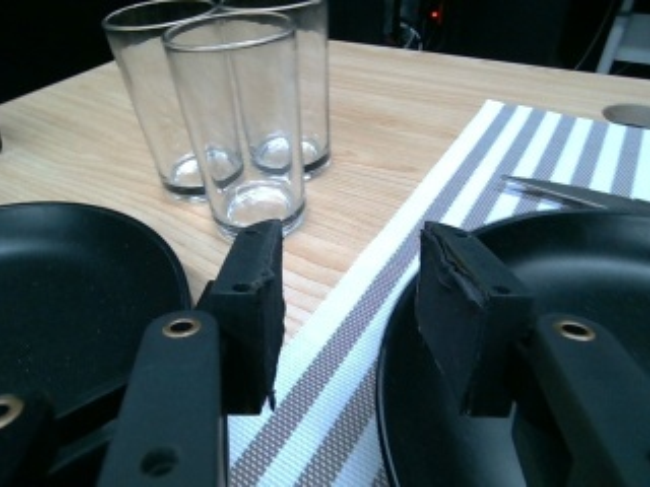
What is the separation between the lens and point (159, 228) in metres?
0.272

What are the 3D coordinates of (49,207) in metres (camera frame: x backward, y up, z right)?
(-0.229, 0.019, -0.146)

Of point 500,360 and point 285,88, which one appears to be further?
point 285,88

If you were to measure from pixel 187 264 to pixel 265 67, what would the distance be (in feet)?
0.376

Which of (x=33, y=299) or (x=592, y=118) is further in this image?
(x=592, y=118)

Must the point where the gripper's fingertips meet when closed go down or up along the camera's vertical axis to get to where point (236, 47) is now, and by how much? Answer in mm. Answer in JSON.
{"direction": "up", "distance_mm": 88}

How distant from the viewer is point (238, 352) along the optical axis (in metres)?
0.077

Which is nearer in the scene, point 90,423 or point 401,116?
point 90,423

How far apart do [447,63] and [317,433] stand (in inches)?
16.18

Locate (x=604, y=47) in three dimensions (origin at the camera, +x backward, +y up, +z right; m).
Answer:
(-1.610, 0.712, 1.012)

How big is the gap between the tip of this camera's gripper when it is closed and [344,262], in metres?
0.127

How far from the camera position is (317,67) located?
26.6 cm

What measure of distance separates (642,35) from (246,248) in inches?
72.06

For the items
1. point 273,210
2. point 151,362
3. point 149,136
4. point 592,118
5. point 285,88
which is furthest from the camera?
point 592,118

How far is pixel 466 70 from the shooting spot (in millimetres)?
443

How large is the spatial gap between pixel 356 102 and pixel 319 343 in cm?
26.6

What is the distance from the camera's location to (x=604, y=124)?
341mm

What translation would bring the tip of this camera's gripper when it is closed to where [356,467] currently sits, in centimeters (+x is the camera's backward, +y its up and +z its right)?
(-4.4, -7.3, 0.5)

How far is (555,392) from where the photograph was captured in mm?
61

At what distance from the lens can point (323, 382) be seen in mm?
184

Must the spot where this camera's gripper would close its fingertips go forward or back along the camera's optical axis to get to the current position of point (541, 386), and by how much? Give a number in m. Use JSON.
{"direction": "back", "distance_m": 0.046}

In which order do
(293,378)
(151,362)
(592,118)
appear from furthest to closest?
(592,118) > (293,378) > (151,362)

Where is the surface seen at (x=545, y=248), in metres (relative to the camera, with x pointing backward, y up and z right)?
(-0.212, -0.002, 0.105)

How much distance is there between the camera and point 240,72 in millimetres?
190

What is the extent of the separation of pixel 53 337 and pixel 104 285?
0.031m

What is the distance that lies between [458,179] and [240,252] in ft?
0.765

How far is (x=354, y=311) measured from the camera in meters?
0.212
